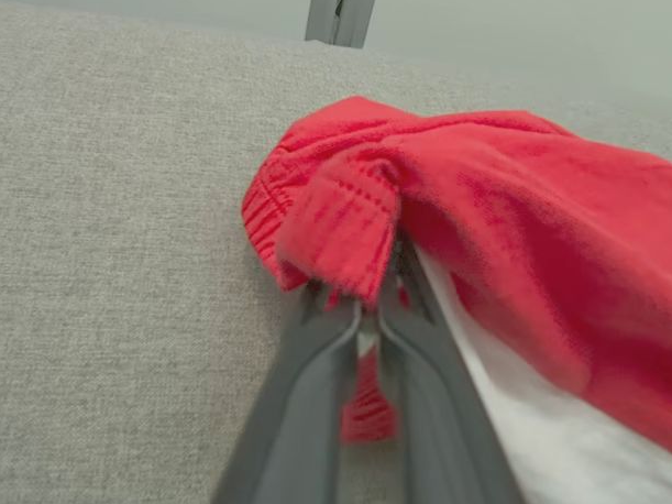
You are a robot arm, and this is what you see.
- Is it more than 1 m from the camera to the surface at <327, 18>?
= nope
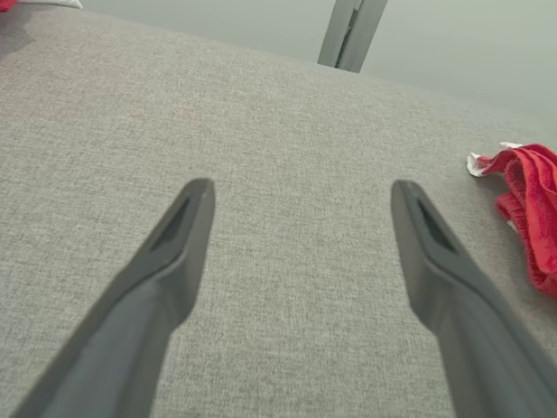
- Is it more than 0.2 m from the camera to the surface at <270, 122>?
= yep
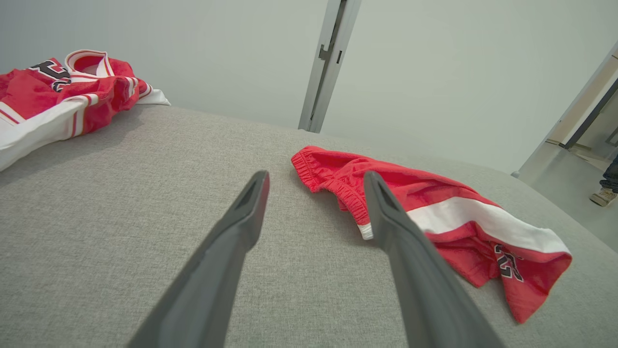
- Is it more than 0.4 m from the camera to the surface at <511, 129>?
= yep
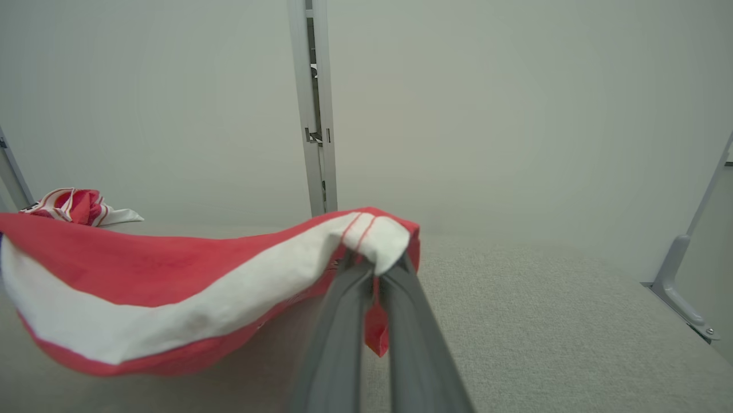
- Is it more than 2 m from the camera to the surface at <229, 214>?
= nope
